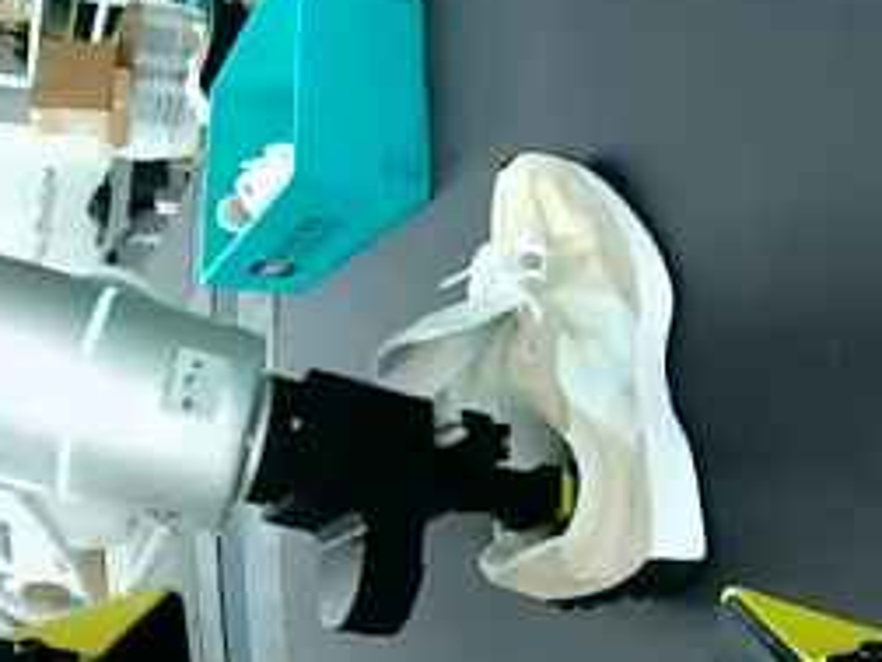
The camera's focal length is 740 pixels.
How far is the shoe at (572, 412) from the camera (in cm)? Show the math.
Real size: about 20.5 cm
Edges: (484, 248), (651, 559)
Apparent size = sqrt((651 - 484)^2 + (559 - 248)^2) = 353 px
Depth = focal length * real size / apparent size = 740 * 20.5 / 353 = 43.0 cm
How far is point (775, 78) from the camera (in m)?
0.367
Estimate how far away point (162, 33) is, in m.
2.773
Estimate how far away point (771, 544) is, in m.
0.355
